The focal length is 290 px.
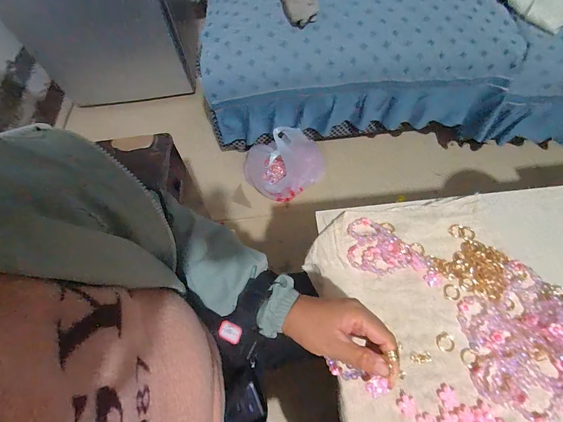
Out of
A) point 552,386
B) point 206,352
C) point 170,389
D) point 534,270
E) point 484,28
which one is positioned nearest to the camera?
point 170,389

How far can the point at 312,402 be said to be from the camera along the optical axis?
2.574 ft

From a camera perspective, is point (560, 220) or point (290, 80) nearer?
point (560, 220)

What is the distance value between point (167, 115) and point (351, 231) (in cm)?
115.8

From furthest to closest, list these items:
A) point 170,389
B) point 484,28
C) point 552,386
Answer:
1. point 484,28
2. point 552,386
3. point 170,389

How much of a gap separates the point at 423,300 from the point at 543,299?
16.1 centimetres

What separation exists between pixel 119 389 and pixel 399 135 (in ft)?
4.255

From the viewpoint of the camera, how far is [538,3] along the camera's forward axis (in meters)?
0.795

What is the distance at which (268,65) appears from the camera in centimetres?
80.2

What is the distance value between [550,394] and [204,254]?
464 millimetres

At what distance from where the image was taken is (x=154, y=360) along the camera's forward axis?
0.761 ft

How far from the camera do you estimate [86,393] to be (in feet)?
0.566

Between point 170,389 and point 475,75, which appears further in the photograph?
point 475,75

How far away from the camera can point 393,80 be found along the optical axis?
821 mm

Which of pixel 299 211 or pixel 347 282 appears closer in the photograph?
pixel 347 282

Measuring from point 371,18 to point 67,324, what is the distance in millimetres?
940

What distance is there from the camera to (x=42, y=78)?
128.7 cm

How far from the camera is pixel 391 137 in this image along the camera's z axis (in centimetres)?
126.5

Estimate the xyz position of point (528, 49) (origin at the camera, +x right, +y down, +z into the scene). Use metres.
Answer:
(0.680, -0.445, 0.803)

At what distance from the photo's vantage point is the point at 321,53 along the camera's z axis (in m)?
0.783

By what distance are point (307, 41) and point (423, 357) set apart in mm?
762

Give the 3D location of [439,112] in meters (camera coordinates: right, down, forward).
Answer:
(0.513, -0.320, 0.948)

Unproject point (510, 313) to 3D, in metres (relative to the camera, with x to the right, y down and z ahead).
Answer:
(0.318, 0.142, 0.405)
